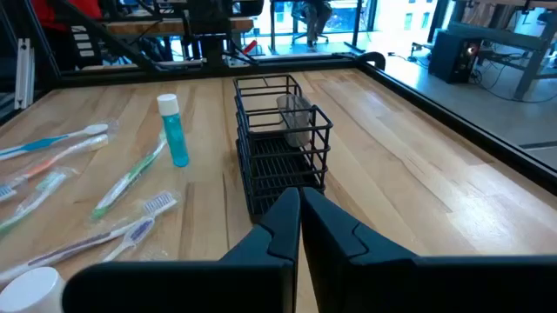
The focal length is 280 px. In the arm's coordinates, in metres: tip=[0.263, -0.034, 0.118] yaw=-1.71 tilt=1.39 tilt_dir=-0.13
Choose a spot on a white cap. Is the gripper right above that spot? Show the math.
White cap: at (31, 295)
Going straight down, the gripper lands: below the image
Offset right in the image ≈ -0.123 m
Offset up in the image ≈ -0.007 m, ignoring height (the point only appears above the landing spot because of the viewpoint)
Image right, in the arm's axes = (cos(yaw), sin(yaw)) = (cos(-1.71), sin(-1.71)) = (-0.139, -0.990)
Image up, in the arm's axes = (-sin(yaw), cos(yaw)) = (0.990, -0.139)
Move = offset right · image right + offset up · image up = -0.123 · (-0.139, -0.990) + (-0.007) · (0.990, -0.139) = (0.010, 0.123) m
Goal = tip + move = (0.263, -0.034) + (0.010, 0.123) = (0.273, 0.089) m
Length of the move = √(0.010² + 0.123²) = 0.123 m
Lined up (within 0.02 m)? 0.123 ≥ 0.02, so no
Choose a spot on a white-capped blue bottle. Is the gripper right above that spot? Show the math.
White-capped blue bottle: at (169, 109)
Going straight down, the gripper lands: below the image
Offset right in the image ≈ -0.138 m
Offset up in the image ≈ 0.226 m
Image right, in the arm's axes = (cos(yaw), sin(yaw)) = (cos(-1.71), sin(-1.71)) = (-0.139, -0.990)
Image up, in the arm's axes = (-sin(yaw), cos(yaw)) = (0.990, -0.139)
Move = offset right · image right + offset up · image up = -0.138 · (-0.139, -0.990) + 0.226 · (0.990, -0.139) = (0.243, 0.105) m
Goal = tip + move = (0.263, -0.034) + (0.243, 0.105) = (0.506, 0.071) m
Length of the move = √(0.243² + 0.105²) = 0.265 m
Lined up (within 0.02 m)? 0.265 ≥ 0.02, so no
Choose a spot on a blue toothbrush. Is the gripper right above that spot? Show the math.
Blue toothbrush: at (93, 129)
Going straight down, the gripper lands: below the image
Offset right in the image ≈ -0.299 m
Offset up in the image ≈ 0.309 m
Image right, in the arm's axes = (cos(yaw), sin(yaw)) = (cos(-1.71), sin(-1.71)) = (-0.139, -0.990)
Image up, in the arm's axes = (-sin(yaw), cos(yaw)) = (0.990, -0.139)
Move = offset right · image right + offset up · image up = -0.299 · (-0.139, -0.990) + 0.309 · (0.990, -0.139) = (0.347, 0.253) m
Goal = tip + move = (0.263, -0.034) + (0.347, 0.253) = (0.610, 0.219) m
Length of the move = √(0.347² + 0.253²) = 0.429 m
Lined up (within 0.02 m)? 0.429 ≥ 0.02, so no
